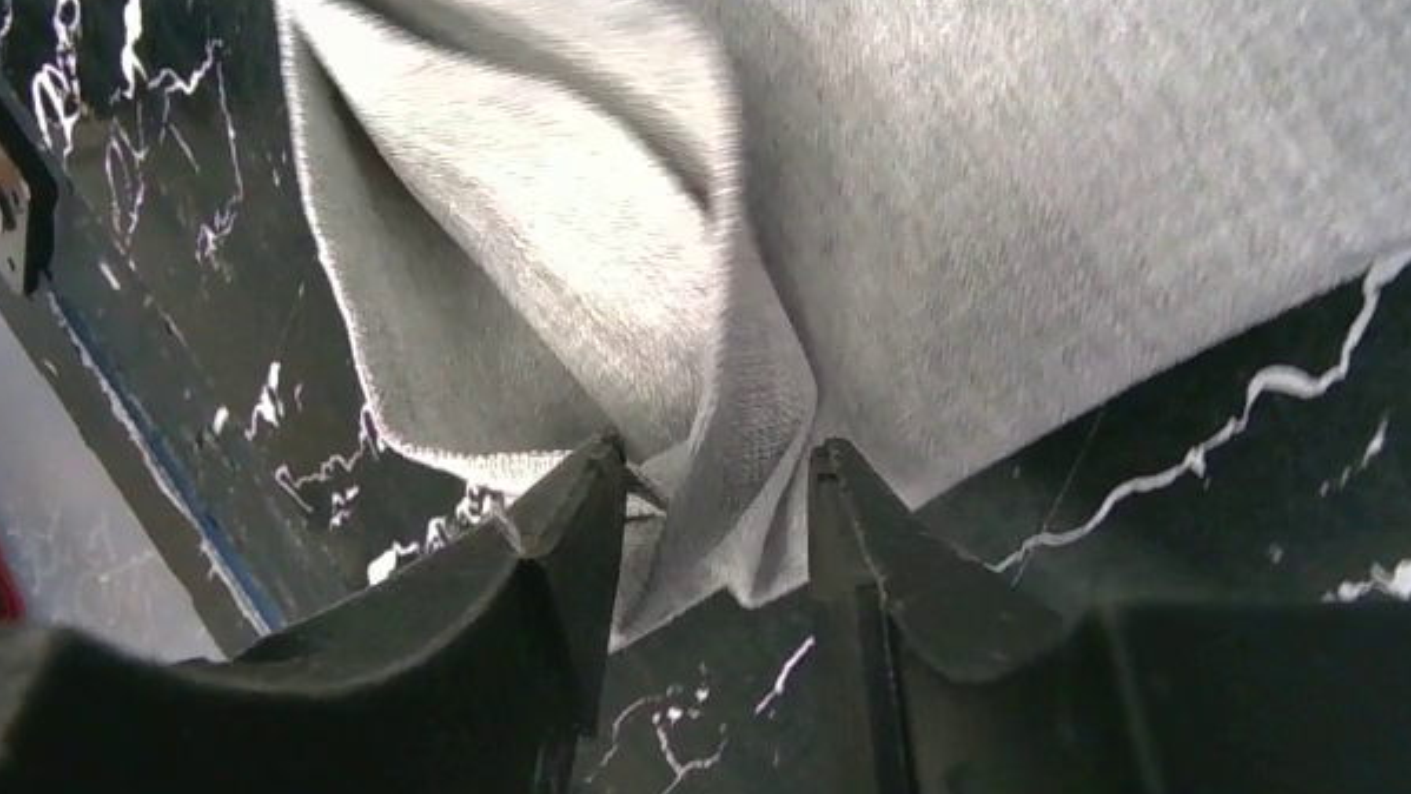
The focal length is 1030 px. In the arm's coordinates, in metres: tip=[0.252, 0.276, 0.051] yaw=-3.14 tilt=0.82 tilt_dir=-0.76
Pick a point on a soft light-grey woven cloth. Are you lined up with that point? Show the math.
Soft light-grey woven cloth: pixel (868, 90)
Going straight down, the gripper lands at: (708, 458)
Error right in the image ~ 0.008 m
Error up in the image ~ 0.051 m
Image right, in the arm's axes = (cos(yaw), sin(yaw)) = (cos(-3.14), sin(-3.14)) = (-1.000, -0.002)
Image up, in the arm's axes = (-sin(yaw), cos(yaw)) = (0.002, -1.000)
Move = error right * image right + error up * image up = 0.008 * (-1.000, -0.002) + 0.051 * (0.002, -1.000) = (-0.008, -0.051) m
New position = tip + move = (0.252, 0.276) + (-0.008, -0.051) = (0.244, 0.225) m
Length of the move = sqrt((-0.008)**2 + (-0.051)**2) = 0.052 m
Lined up (within 0.02 m)? 0.052 >= 0.02, so no
